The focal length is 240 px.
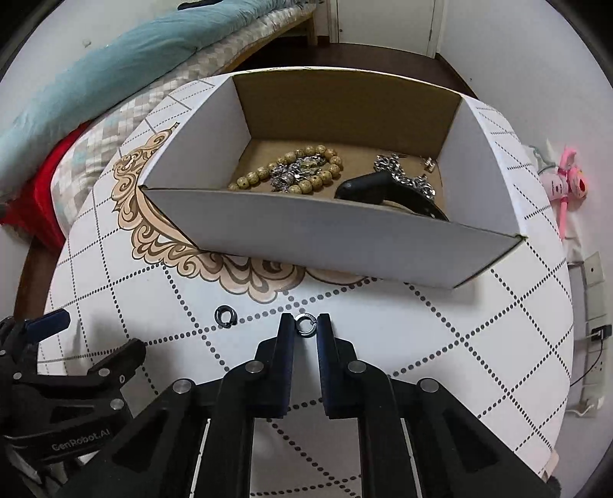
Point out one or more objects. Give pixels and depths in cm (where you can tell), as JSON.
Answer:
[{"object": "silver chain", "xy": [422, 186]}, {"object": "white cardboard box", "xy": [330, 234], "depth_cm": 10.0}, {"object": "wooden bead bracelet", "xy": [303, 169]}, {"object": "dark metal ring", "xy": [305, 325]}, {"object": "round table", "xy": [498, 345], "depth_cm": 11.0}, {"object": "pink toy", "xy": [571, 180]}]

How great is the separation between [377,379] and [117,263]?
0.694 ft

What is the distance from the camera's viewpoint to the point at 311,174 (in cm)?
16.7

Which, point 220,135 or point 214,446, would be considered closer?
point 214,446

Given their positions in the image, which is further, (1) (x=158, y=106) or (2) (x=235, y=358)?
(1) (x=158, y=106)

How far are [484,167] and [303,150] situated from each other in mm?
133

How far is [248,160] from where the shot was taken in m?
0.183

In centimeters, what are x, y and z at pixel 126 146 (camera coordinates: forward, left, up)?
(23.4, 25.2, 16.1)

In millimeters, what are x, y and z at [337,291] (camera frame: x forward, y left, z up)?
(137, -19, -18)

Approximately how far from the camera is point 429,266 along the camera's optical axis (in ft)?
0.355

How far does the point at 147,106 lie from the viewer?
29.3 centimetres

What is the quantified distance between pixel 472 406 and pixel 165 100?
53.1 cm

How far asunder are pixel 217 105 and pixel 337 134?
0.321 feet

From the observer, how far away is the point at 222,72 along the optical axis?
449mm

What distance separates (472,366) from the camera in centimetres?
10.9

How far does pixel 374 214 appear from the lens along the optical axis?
0.079 meters

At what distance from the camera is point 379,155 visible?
16.9 centimetres

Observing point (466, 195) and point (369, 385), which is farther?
point (466, 195)
